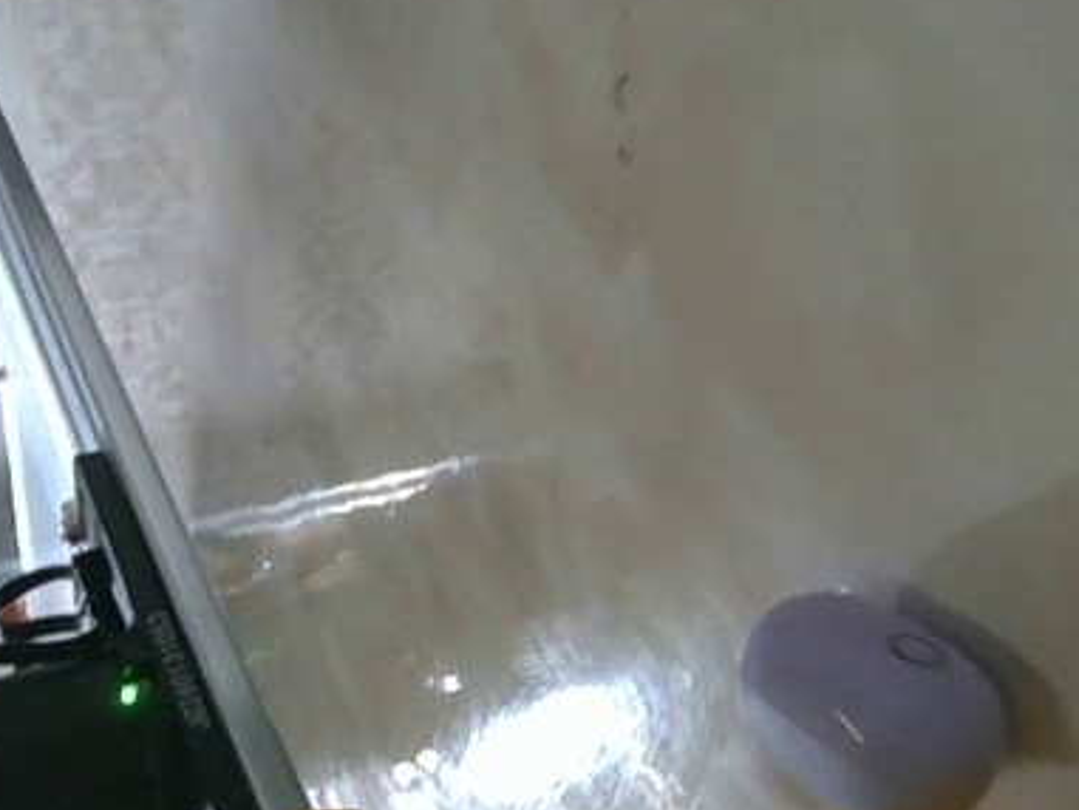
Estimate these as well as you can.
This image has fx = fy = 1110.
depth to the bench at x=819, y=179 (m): 0.089
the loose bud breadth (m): 0.021
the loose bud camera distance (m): 0.081
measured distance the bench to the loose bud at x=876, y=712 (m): 0.042
